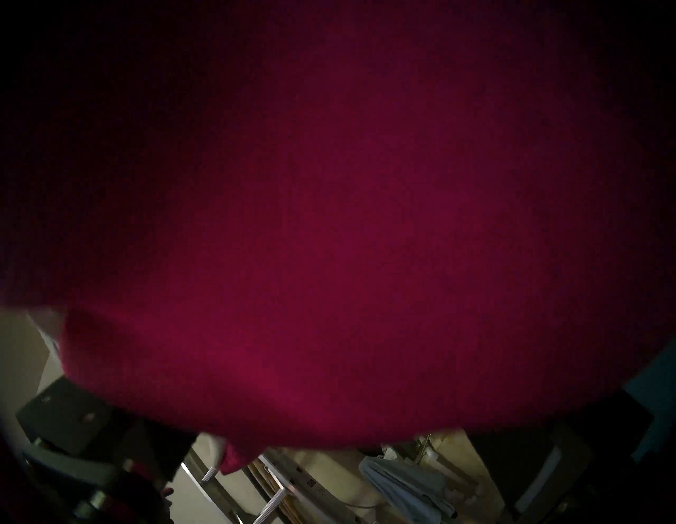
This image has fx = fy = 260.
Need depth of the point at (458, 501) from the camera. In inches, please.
40.3 inches.
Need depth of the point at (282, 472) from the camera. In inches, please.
34.4 inches.
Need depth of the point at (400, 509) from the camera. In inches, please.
31.9 inches.
